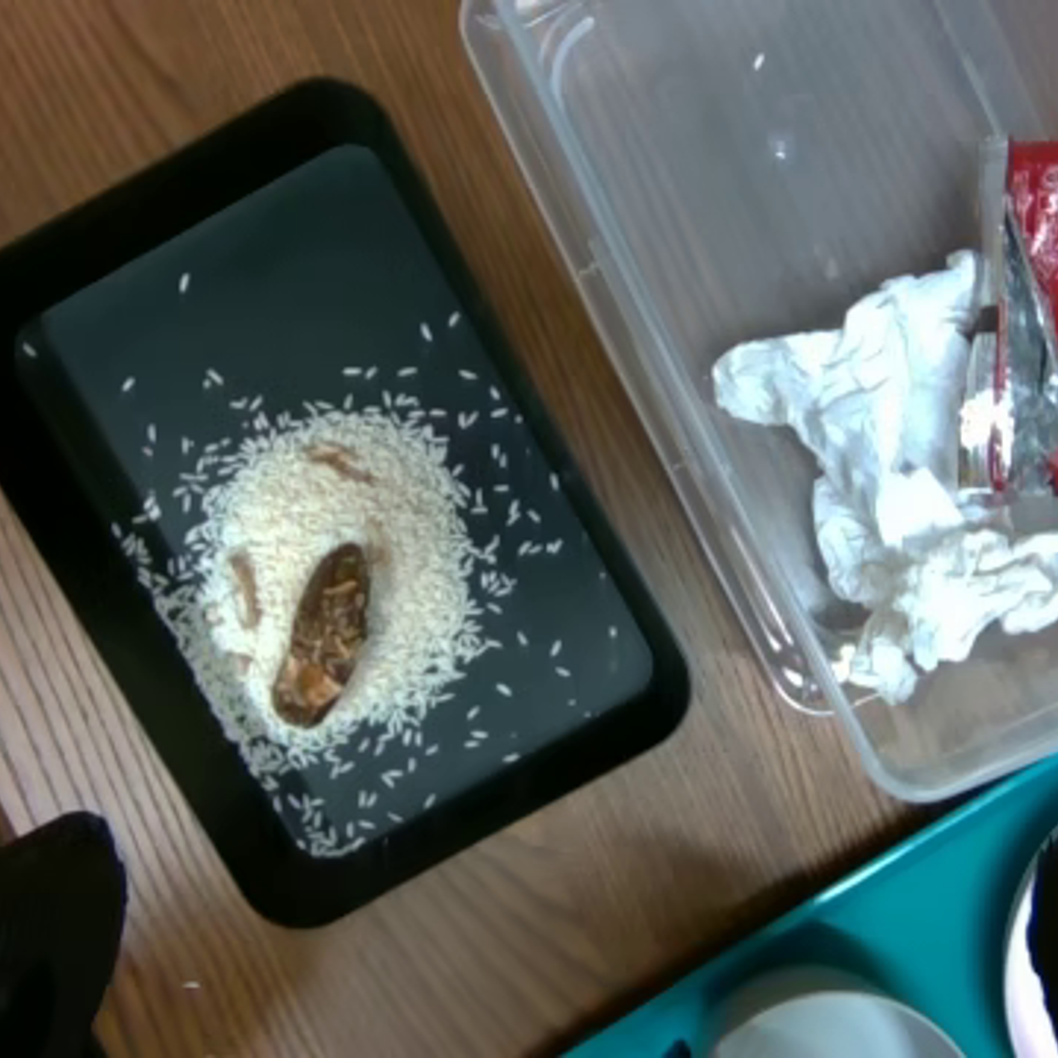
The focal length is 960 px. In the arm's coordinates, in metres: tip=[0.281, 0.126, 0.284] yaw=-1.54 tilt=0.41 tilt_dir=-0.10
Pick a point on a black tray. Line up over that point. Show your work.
Black tray: pixel (280, 216)
Where the gripper would land: (538, 579)
Offset right in the image: about -0.101 m
Offset up in the image: about 0.142 m
Image right, in the arm's axes = (cos(yaw), sin(yaw)) = (cos(-1.54), sin(-1.54)) = (0.031, -1.000)
Image up, in the arm's axes = (-sin(yaw), cos(yaw)) = (1.000, 0.031)
Move = offset right * image right + offset up * image up = -0.101 * (0.031, -1.000) + 0.142 * (1.000, 0.031) = (0.139, 0.105) m
New position = tip + move = (0.281, 0.126) + (0.139, 0.105) = (0.420, 0.231) m
Length of the move = sqrt(0.139^2 + 0.105^2) = 0.174 m
Lined up before moving (within 0.02 m)? 0.174 >= 0.02, so no
